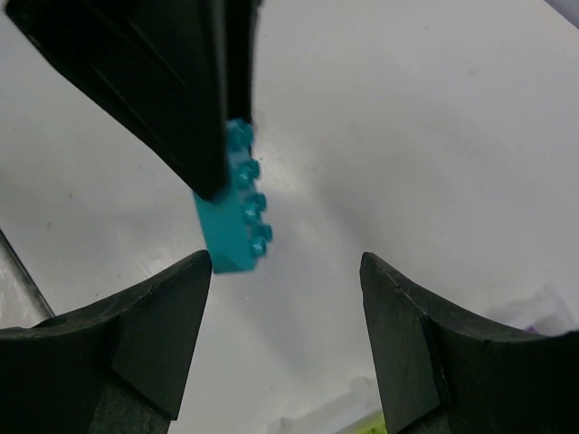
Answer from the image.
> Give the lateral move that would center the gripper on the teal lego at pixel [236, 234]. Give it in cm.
1.9 centimeters to the left
